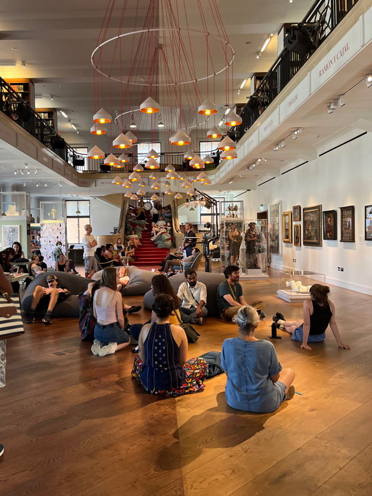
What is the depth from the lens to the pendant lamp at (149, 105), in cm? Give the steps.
Opposite edges: (139, 107), (160, 107)
Physical span across the view ≈ 29.7 cm
Span in the image = 160 − 139 = 21 px
Focal length ≈ 440 px
Distance = focal length × physical span / span in the image = 440 × 29.7 / 21 = 622.3 cm
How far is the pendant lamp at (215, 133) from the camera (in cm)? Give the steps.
Opposite edges: (206, 134), (223, 134)
Physical span across the view ≈ 30.6 cm
Span in the image = 223 − 206 = 17 px
Distance = focal length × physical span / span in the image = 440 × 30.6 / 17 = 792.0 cm
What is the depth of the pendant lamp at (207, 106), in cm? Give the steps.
Opposite edges: (197, 109), (217, 110)
Physical span across the view ≈ 28.6 cm
Span in the image = √((217 − 197)² + (110 − 109)²) = 20 px
Distance = focal length × physical span / span in the image = 440 × 28.6 / 20 = 629.2 cm
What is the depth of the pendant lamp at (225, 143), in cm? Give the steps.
Opposite edges: (218, 144), (236, 144)
Physical span across the view ≈ 31.0 cm
Span in the image = 236 − 218 = 18 px
Distance = focal length × physical span / span in the image = 440 × 31.0 / 18 = 757.8 cm
